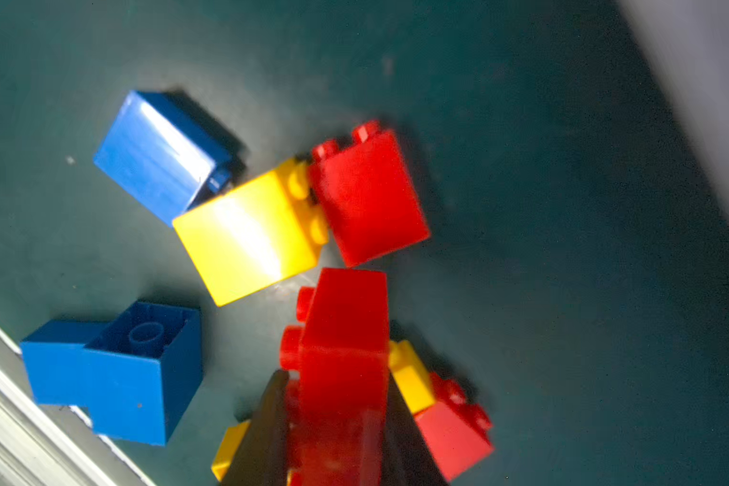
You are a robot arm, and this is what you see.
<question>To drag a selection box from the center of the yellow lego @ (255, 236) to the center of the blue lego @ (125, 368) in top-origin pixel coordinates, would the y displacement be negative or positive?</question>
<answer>Positive.</answer>
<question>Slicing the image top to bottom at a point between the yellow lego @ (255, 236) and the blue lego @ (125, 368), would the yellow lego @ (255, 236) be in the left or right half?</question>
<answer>Right.</answer>
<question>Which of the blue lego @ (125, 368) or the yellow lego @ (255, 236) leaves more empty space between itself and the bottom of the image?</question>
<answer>The yellow lego.</answer>
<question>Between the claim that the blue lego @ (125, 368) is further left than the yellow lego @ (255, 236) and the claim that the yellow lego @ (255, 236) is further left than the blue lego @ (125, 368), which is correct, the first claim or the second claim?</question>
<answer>The first claim.</answer>
